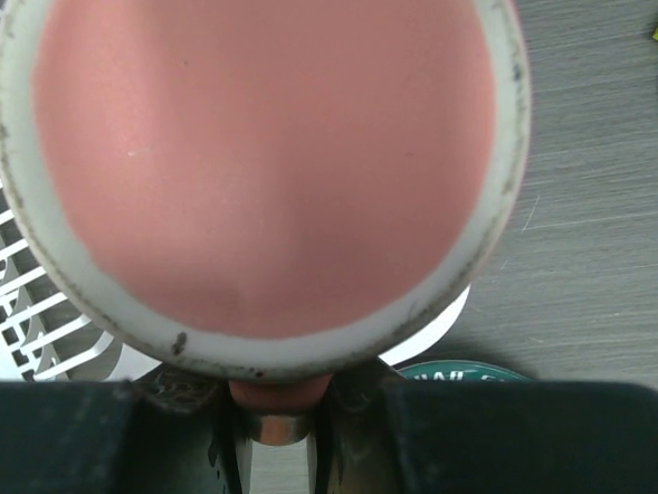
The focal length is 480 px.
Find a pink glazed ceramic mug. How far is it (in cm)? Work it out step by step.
Location: (261, 132)
Endpoints: (3, 180), (520, 180)
Apparent span = 520 - 3 = 517 px
Physical span ≈ 7.8 cm
Distance from the camera = focal length * physical span / apparent span = 480 * 7.8 / 517 = 7.2 cm
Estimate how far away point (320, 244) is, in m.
0.07
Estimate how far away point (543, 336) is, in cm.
36.3
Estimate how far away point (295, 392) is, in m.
0.08
